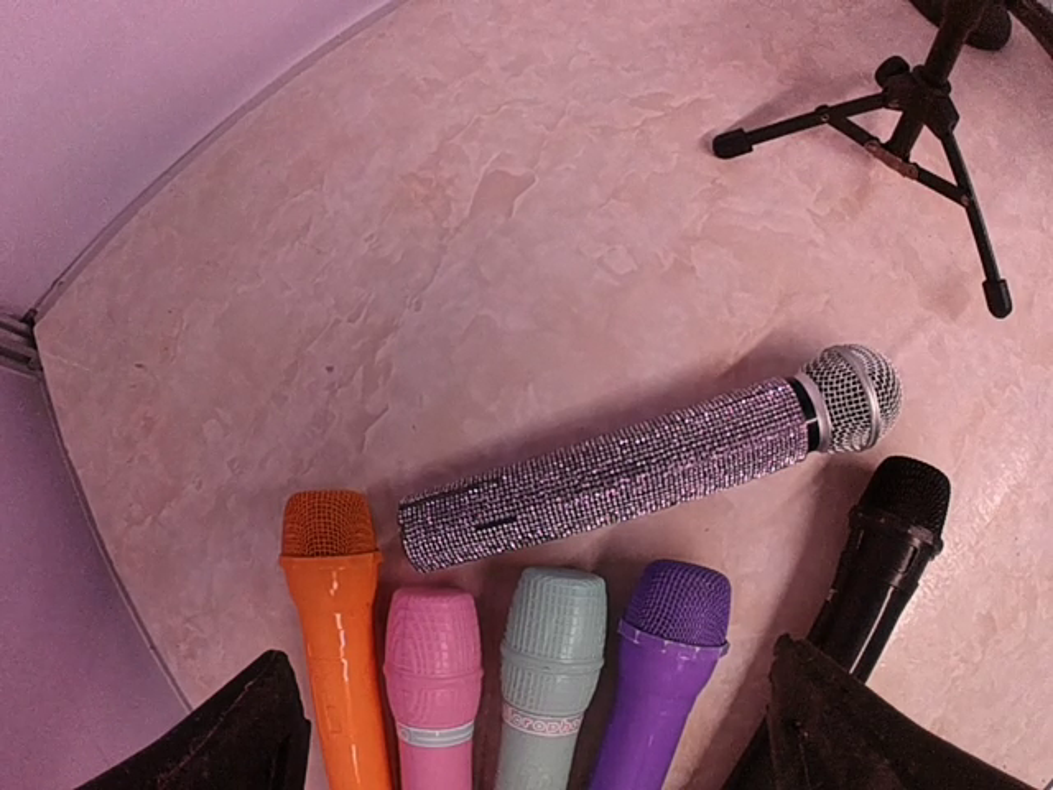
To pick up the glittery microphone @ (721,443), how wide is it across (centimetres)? I'd put it at 3.6 centimeters.
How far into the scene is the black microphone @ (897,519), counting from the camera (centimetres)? The camera is 21.2 centimeters from the black microphone @ (897,519).
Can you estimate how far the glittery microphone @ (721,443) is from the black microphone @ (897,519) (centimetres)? About 8.8 centimeters, straight-line.
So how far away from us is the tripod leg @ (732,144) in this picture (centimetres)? It's 29.6 centimeters away.
